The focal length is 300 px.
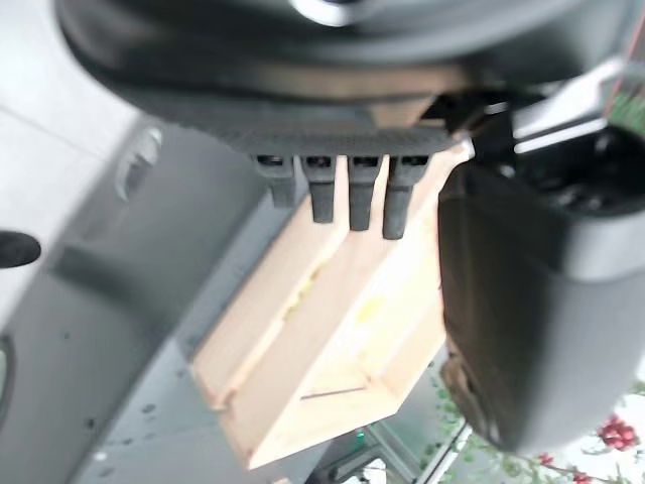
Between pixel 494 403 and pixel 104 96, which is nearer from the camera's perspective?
pixel 494 403

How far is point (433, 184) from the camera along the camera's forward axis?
0.932 ft

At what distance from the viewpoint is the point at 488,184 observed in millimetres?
64

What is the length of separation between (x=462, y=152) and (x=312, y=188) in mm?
200

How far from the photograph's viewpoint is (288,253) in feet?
1.105

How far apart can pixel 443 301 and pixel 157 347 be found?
13.11 inches

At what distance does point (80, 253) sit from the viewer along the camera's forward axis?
48.1 cm

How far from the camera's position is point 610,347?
66 mm

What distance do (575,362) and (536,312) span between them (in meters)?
0.016

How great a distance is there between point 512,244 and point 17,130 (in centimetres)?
64.6

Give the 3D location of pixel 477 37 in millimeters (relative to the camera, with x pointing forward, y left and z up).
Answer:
(47, -21, 32)

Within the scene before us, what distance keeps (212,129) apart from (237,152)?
32.5 cm

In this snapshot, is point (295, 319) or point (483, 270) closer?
point (483, 270)

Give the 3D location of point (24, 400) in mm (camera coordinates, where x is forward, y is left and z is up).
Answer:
(422, 432, -206)

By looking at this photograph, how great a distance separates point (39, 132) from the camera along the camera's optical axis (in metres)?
0.458

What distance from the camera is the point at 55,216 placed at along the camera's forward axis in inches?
20.51

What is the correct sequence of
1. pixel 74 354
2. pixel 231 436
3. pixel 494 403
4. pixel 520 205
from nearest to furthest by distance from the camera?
pixel 520 205 → pixel 494 403 → pixel 231 436 → pixel 74 354

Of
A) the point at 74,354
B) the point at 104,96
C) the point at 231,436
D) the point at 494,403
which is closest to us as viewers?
the point at 494,403

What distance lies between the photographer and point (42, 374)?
42.0cm

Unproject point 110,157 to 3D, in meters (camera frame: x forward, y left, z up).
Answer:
(0.530, 0.387, 0.160)

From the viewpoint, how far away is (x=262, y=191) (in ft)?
1.062

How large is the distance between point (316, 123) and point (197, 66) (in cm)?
2.4

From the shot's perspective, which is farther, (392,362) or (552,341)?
(392,362)
